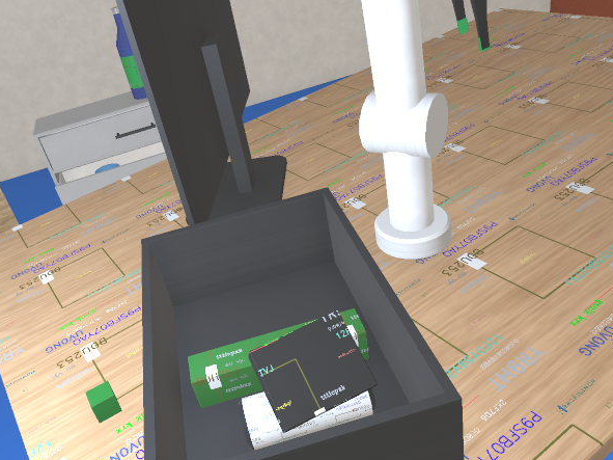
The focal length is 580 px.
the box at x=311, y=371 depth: 55.2 cm.
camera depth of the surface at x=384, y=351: 67.3 cm.
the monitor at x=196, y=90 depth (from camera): 84.7 cm.
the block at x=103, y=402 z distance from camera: 65.1 cm.
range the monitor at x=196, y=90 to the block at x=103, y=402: 45.6 cm.
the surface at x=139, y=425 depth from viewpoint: 64.9 cm.
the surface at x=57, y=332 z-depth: 81.0 cm.
